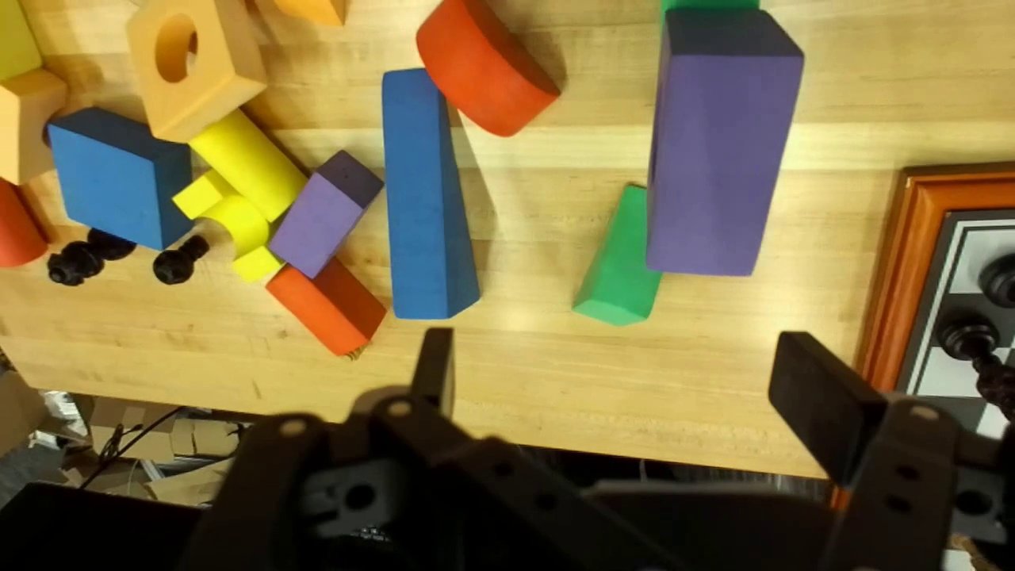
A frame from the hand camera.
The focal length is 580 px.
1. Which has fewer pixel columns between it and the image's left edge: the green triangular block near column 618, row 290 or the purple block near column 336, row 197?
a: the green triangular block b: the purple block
b
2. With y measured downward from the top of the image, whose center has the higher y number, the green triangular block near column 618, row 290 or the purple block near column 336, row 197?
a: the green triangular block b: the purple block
a
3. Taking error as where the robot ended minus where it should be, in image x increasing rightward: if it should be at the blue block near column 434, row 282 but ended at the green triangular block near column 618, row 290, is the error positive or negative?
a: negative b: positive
b
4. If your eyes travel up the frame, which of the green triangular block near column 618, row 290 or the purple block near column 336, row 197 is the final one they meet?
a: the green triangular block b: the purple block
b
